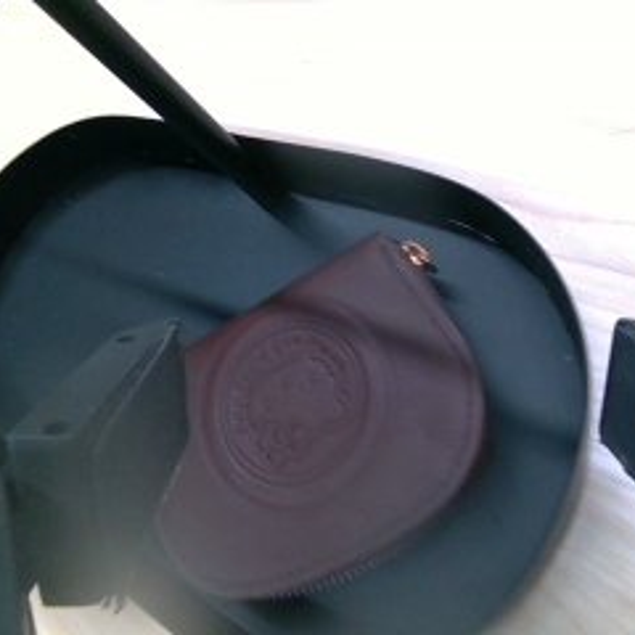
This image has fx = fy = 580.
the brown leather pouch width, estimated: 10.6 cm
